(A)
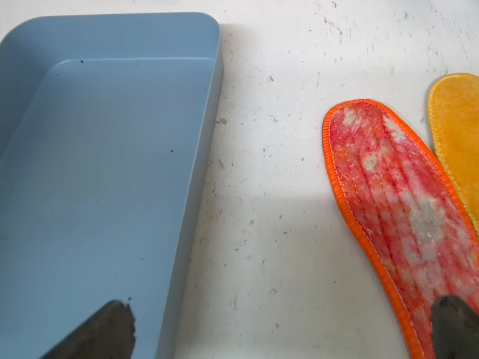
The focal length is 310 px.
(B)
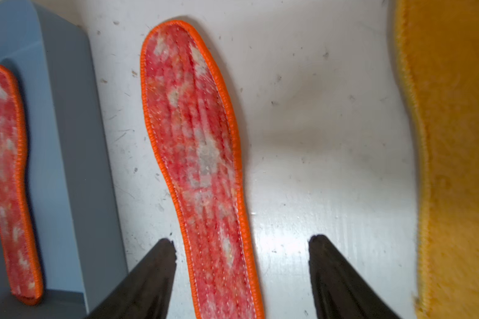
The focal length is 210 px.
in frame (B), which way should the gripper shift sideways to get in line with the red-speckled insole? left
